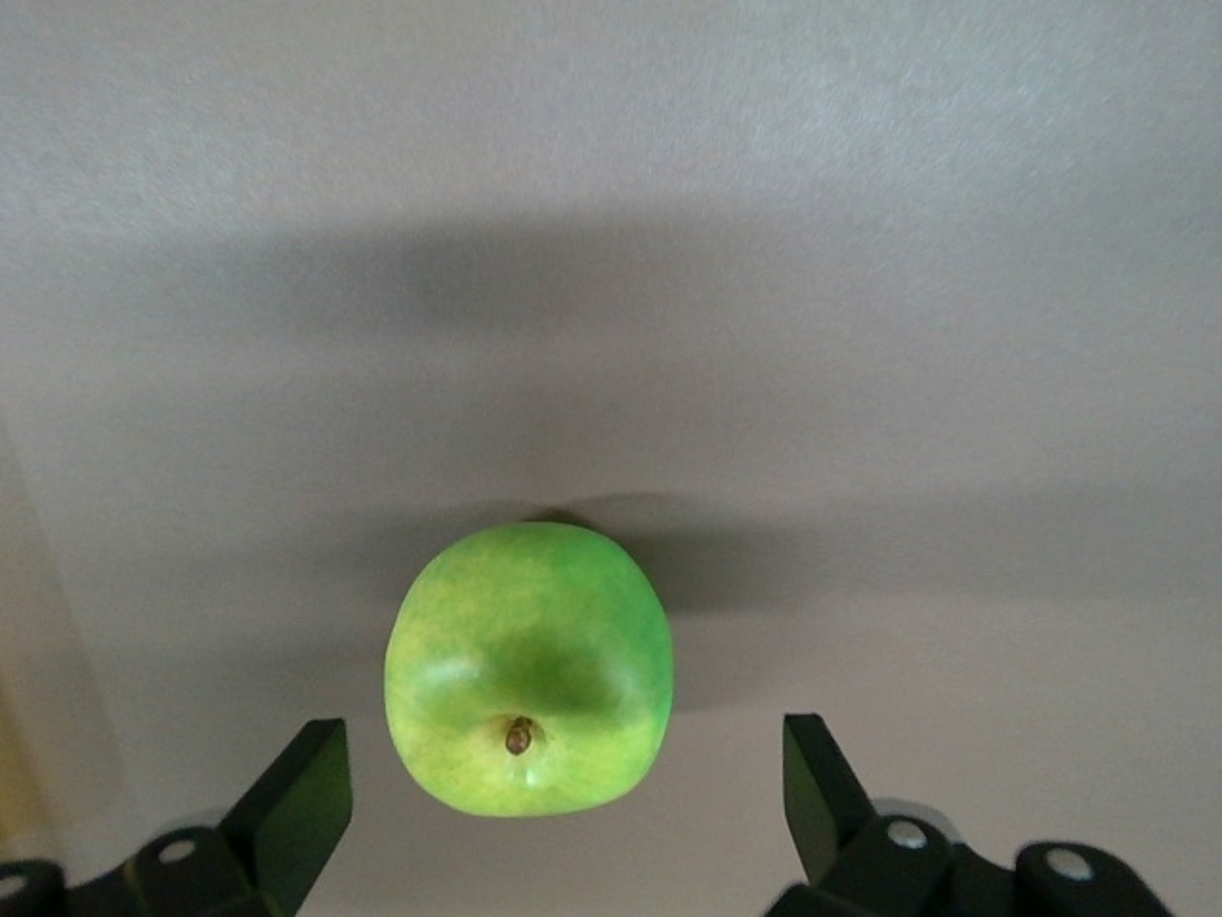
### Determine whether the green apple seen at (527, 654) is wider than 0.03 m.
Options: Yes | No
Yes

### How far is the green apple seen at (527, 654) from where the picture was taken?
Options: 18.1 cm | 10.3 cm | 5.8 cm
18.1 cm

